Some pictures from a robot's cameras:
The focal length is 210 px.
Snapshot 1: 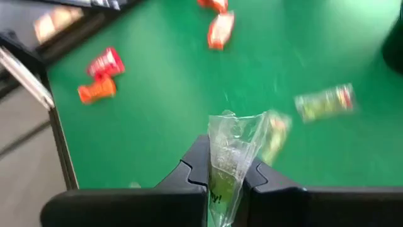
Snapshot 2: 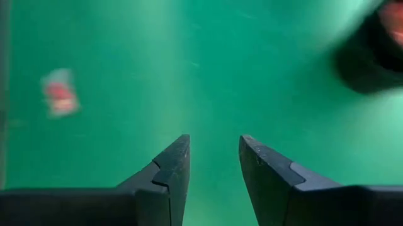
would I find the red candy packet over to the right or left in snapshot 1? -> Left.
